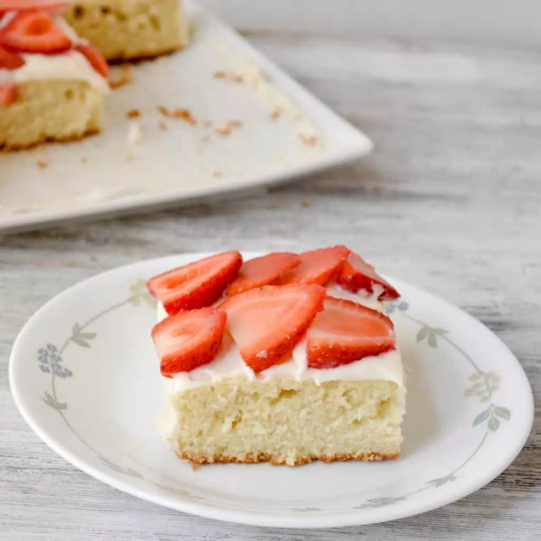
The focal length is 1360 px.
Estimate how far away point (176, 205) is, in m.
0.613
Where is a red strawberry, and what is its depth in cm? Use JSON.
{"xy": [271, 320], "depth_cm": 44.0}
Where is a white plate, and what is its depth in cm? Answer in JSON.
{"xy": [142, 466], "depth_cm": 43.4}
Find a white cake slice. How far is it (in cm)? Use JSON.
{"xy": [289, 390], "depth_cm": 44.4}
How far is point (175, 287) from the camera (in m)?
0.472
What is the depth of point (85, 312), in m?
0.495
